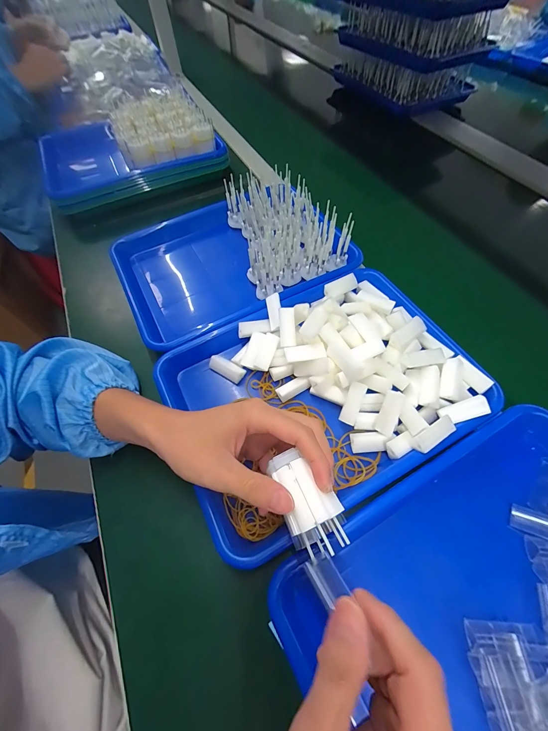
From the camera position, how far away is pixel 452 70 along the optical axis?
722 millimetres

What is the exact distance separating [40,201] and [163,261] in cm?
66.5

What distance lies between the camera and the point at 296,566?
0.250 m

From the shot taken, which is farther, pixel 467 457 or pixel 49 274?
pixel 49 274

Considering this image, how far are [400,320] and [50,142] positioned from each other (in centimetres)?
81.0

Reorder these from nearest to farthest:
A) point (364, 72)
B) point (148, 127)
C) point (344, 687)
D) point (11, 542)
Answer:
point (344, 687)
point (11, 542)
point (148, 127)
point (364, 72)

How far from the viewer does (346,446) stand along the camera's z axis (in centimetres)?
31.8

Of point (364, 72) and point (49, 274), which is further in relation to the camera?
point (49, 274)

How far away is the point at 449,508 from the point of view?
0.975 ft

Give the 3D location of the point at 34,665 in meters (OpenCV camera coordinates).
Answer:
(-0.228, 0.285, 0.283)

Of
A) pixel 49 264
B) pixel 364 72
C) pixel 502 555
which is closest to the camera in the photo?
pixel 502 555

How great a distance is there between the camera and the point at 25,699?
0.268m

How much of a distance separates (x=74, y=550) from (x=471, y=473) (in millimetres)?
513

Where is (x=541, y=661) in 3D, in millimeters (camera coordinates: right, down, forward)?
(197, 218, 219)

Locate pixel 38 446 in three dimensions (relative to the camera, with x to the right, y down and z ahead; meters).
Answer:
(-0.265, 0.091, 0.334)

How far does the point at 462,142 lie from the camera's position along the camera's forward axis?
33.51 inches

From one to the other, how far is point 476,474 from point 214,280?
0.417 m

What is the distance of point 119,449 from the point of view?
321 millimetres

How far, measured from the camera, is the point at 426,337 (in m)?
0.356

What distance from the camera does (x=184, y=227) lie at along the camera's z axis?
0.504 meters

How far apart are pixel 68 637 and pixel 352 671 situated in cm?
34.3

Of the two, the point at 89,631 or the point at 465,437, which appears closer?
the point at 465,437

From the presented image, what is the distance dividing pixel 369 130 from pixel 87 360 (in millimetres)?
980
